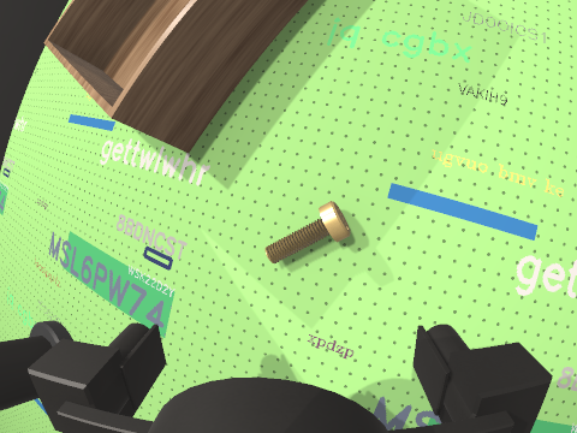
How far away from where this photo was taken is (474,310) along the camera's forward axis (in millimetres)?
172

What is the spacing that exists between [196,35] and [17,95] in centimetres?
59.0

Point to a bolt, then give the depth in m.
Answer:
(311, 233), 0.195 m

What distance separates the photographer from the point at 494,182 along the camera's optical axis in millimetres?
175

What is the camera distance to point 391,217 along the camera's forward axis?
7.70 inches

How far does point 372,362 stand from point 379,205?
96 millimetres

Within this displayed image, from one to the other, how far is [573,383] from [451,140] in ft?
0.574

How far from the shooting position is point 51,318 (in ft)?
0.995

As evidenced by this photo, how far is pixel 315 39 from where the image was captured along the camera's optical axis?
0.227 meters

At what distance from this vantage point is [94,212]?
11.30 inches

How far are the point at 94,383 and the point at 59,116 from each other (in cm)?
37.8

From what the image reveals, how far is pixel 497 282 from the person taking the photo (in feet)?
0.554

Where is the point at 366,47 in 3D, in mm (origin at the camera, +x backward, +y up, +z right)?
(-213, 117, 52)

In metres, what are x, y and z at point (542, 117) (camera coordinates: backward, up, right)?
(-0.167, 0.063, 0.158)

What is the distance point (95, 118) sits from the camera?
305 millimetres
